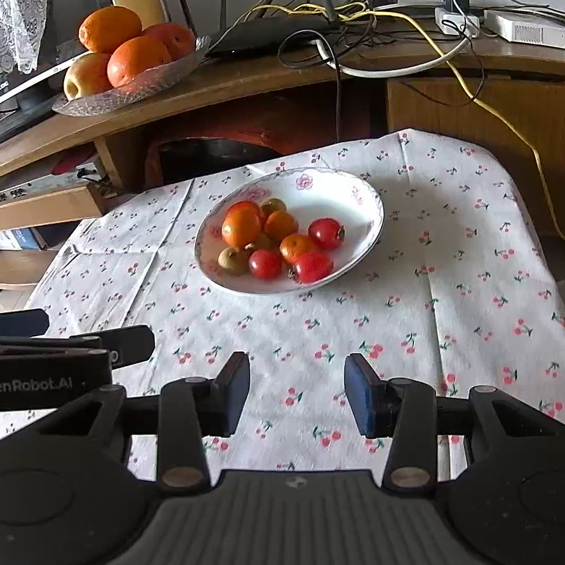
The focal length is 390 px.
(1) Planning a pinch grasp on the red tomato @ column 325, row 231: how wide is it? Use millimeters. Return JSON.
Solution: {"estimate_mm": 32}
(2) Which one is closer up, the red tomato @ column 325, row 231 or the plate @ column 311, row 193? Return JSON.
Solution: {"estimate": "red tomato"}
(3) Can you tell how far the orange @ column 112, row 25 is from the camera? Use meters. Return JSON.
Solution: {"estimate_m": 0.411}
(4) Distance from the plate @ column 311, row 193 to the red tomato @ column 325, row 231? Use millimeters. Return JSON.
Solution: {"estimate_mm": 87}
